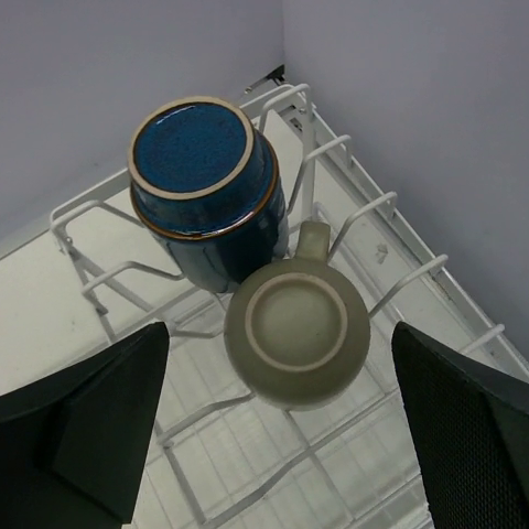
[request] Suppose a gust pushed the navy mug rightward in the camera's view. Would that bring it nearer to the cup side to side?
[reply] yes
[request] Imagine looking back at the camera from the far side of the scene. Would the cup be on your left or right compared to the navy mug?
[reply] left
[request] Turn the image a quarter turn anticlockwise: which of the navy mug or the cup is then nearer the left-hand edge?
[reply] the navy mug
